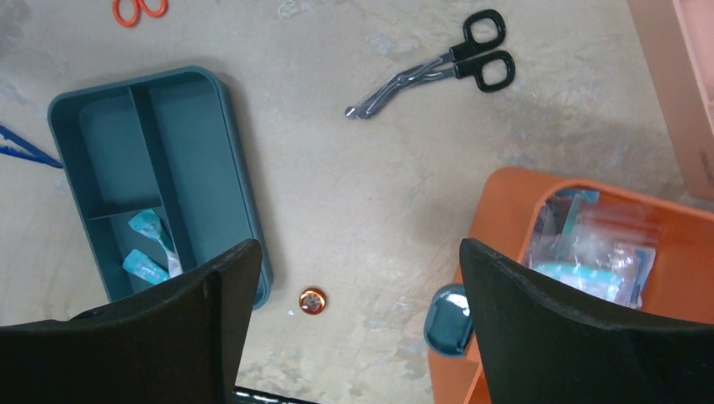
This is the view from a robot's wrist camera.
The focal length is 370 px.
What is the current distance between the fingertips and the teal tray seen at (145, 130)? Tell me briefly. 26.1 cm.
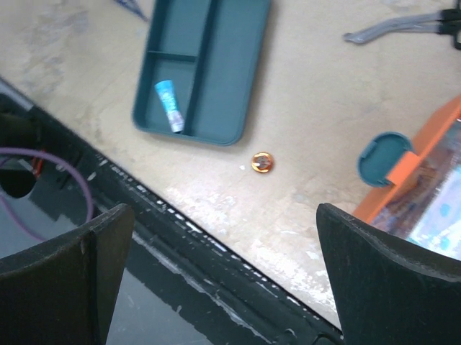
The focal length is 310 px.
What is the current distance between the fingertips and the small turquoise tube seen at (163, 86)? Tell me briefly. 32.8 cm.
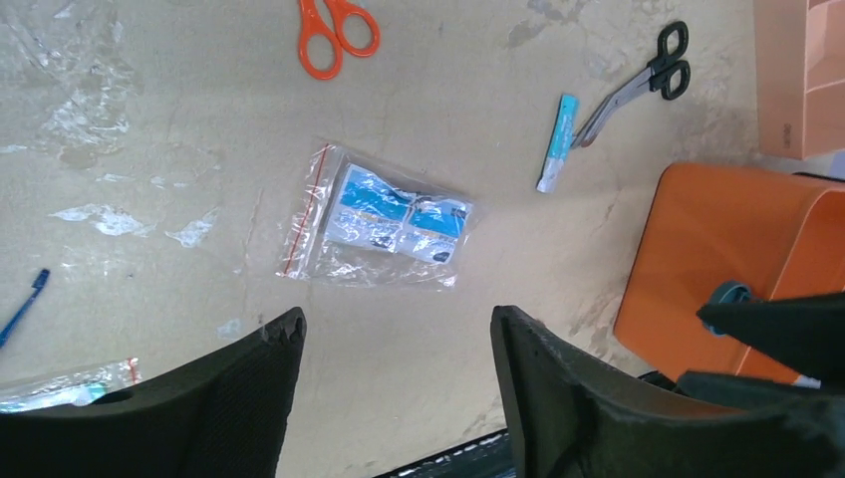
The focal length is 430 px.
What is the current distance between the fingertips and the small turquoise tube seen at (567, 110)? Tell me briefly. 24.9 cm.
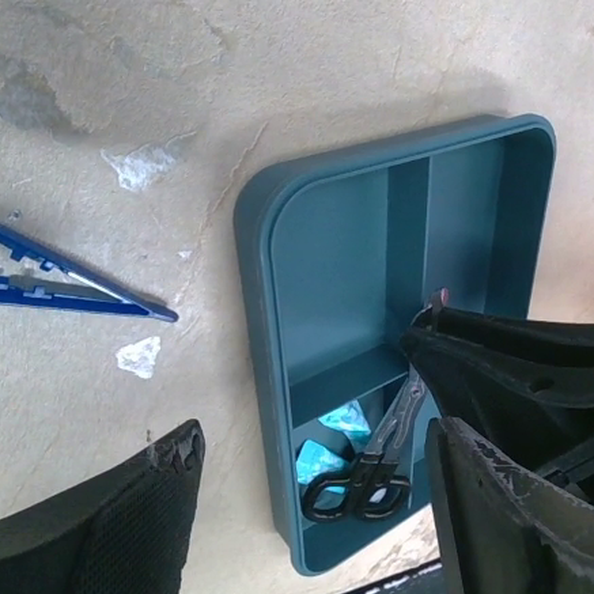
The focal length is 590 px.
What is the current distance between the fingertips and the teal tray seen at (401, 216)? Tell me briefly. 13.1 cm.
